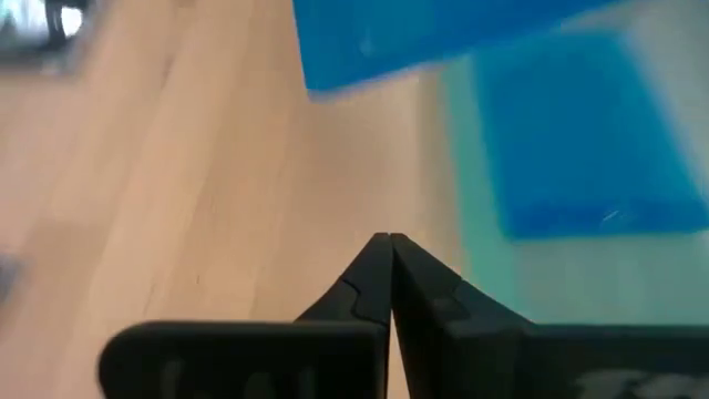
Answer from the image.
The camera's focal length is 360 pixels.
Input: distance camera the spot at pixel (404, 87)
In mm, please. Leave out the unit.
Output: 276
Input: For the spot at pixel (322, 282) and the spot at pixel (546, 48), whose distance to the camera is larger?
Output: spot at pixel (546, 48)
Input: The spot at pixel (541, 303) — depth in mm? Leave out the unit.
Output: 213
